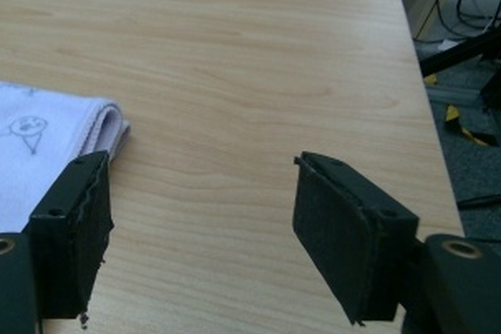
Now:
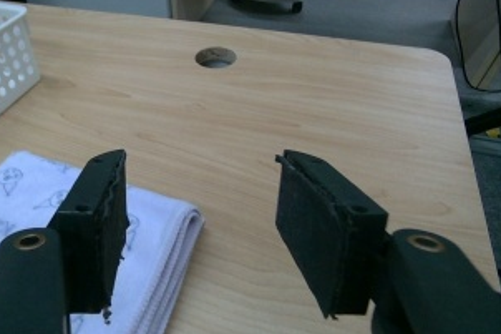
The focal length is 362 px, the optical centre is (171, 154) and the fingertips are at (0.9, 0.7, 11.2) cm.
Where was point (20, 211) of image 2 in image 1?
out of view
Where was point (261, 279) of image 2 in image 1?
[195, 183]
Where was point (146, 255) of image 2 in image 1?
[53, 156]
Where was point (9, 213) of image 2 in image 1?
out of view
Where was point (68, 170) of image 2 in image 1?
out of view
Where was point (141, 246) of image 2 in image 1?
[48, 149]
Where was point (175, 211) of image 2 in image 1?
[88, 108]
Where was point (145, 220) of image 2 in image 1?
[53, 121]
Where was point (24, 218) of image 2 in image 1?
out of view
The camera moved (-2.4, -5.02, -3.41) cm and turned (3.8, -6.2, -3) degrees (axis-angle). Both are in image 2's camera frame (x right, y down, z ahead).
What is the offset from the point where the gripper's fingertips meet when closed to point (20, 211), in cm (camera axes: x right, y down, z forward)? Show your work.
Same point in image 1: out of view, so can't triangulate
Depth ≈ 24.9 cm
Right of the camera = (x − centre x) × depth ÷ focal length = (20 − 171) × 24.9 ÷ 362 = -10.4 cm
Down from the camera = (y − centre y) × depth ÷ focal length = (211 − 154) × 24.9 ÷ 362 = 3.9 cm
Offset = (right, down, depth) − fingertips = (-10.4, 3.9, 24.9) − (0.9, 0.7, 11.2) = (-11.3, 3.2, 13.7) cm
Would the fingertips close on that exact spot? no
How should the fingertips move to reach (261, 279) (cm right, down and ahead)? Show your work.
Same point in image 1: (195, 183)
Lens distortion: small
With the camera's turn undone = (195, 183) rotated by (-3.8, 6.2, 3) degrees = (233, 210)
Parallax in y = 210 − 279 = -69 px
Pixels from centre = 210 − 154 = 56 px
Depth = (focal length × move down − pixels from centre × move ahead) ÷ parallax = (362 × (-5.02) − 56 × (-3.41)) ÷ (-69) = (-1817.24 − (-190.96)) ÷ (-69) = -1626.28 ÷ (-69) = 23.6 cm
Right of the camera = (x − centre x) × depth ÷ focal length = (261 − 171) × 23.6 ÷ 362 = 5.9 cm
Down from the camera = (y − centre y) × depth ÷ focal length = (279 − 154) × 23.6 ÷ 362 = 8.1 cm
Offset = (right, down, depth) − fingertips = (5.9, 8.1, 23.6) − (0.9, 0.7, 11.2) = (5.0, 7.4, 12.4) cm
Would the fingertips close on that exact spot? no
